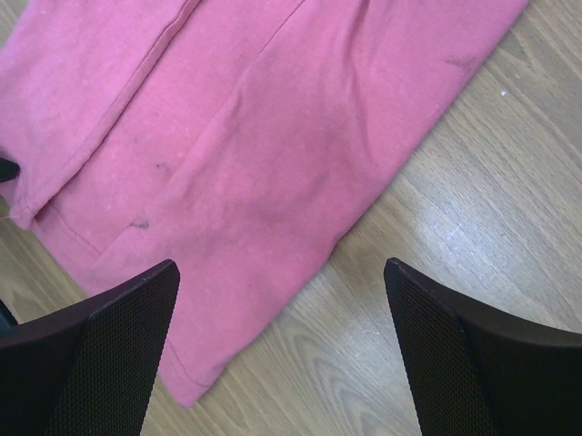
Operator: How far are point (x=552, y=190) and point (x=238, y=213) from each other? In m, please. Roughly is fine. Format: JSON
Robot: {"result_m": 0.18}
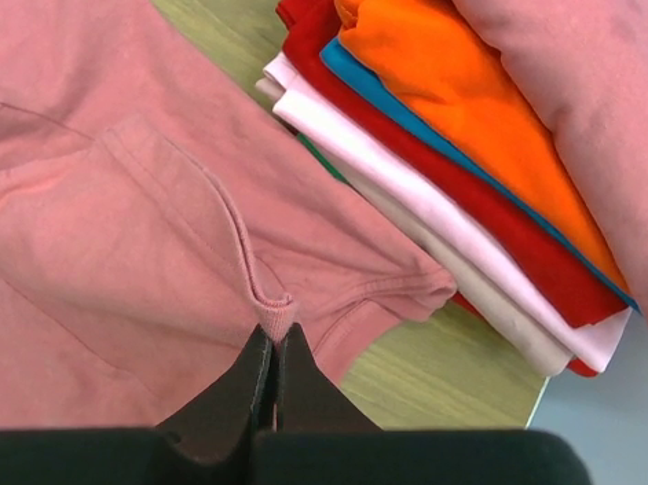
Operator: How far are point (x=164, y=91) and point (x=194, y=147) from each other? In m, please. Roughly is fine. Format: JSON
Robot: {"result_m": 0.04}
